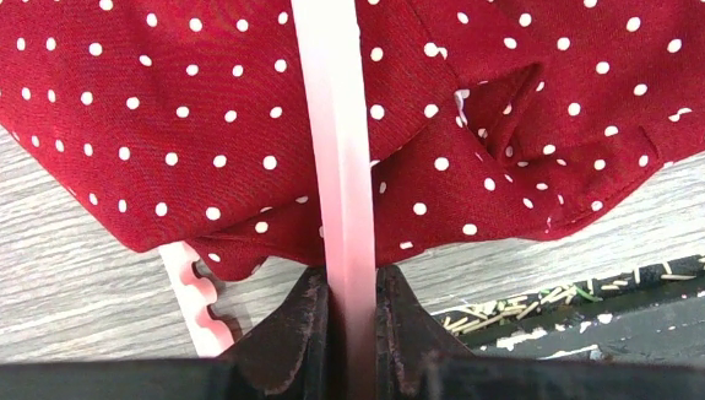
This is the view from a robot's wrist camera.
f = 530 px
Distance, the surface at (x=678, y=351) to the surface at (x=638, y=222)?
0.042 m
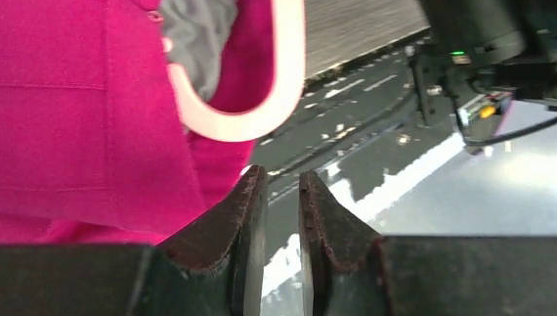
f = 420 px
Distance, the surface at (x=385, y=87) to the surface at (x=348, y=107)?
0.046 m
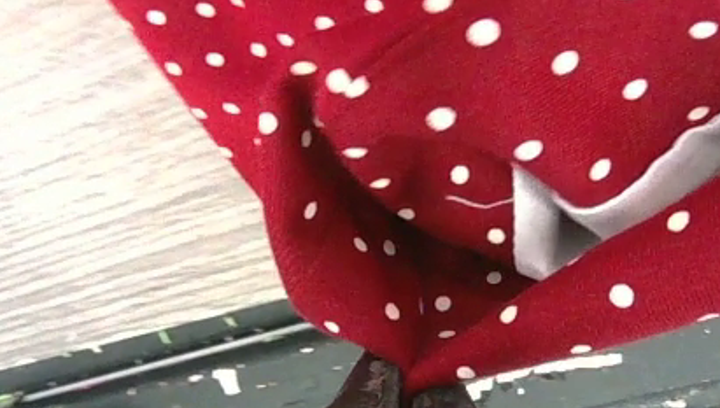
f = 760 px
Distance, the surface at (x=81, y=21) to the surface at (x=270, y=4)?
0.063 m
